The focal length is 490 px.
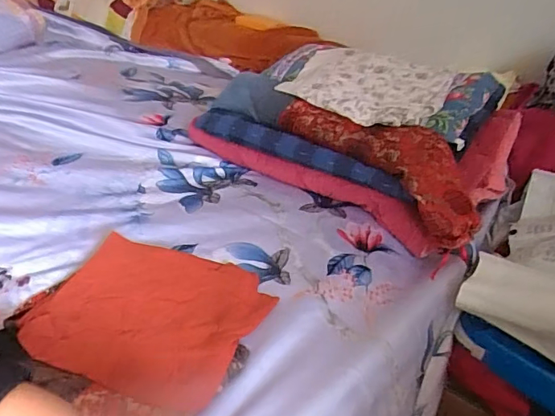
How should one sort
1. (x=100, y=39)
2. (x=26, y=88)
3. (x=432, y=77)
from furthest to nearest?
1. (x=100, y=39)
2. (x=26, y=88)
3. (x=432, y=77)

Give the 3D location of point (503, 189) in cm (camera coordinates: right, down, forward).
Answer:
(39.9, -3.3, 87.2)

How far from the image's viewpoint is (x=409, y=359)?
63.8 centimetres

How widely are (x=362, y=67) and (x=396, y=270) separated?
38.8 cm

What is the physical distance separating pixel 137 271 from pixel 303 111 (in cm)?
39.1

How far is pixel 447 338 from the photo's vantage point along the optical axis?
742 millimetres

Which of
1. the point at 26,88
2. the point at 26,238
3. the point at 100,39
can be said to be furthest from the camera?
the point at 100,39

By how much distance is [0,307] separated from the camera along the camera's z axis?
2.170ft

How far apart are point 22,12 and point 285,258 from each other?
1.137m

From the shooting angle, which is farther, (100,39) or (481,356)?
(100,39)

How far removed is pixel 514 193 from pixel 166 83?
0.832m

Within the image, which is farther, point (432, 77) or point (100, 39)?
point (100, 39)

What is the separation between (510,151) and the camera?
91.0cm

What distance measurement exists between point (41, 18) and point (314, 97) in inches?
37.27

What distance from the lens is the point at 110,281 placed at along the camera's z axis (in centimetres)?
66.6

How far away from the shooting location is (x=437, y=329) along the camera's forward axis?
2.291ft

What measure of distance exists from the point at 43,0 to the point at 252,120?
107.3 centimetres

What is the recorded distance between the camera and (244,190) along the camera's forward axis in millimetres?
858

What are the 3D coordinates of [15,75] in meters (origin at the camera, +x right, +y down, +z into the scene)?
(-0.644, -0.326, 1.213)

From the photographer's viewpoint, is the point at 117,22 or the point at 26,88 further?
the point at 117,22

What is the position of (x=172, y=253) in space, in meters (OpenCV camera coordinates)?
(-0.151, 0.065, 0.709)

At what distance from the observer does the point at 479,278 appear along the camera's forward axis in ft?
2.179

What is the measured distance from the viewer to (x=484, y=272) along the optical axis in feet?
2.183
